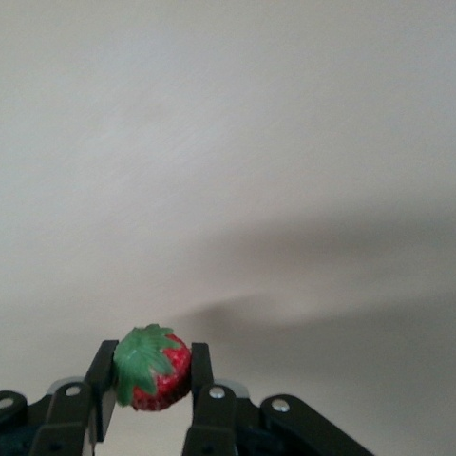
**The strawberry at 152,360 — depth? Use millimetres.**
130

**Tell me if the strawberry at 152,360 is wider than 50 mm. (yes/no)**
No.

